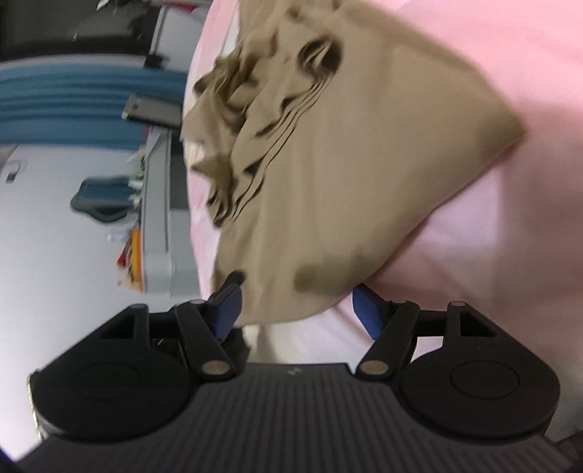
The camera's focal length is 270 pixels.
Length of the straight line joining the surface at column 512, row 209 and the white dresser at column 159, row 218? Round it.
1.47 m

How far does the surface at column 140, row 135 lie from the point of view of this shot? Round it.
1.81 m

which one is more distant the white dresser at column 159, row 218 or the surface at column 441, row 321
The white dresser at column 159, row 218

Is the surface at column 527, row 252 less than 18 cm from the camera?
Yep

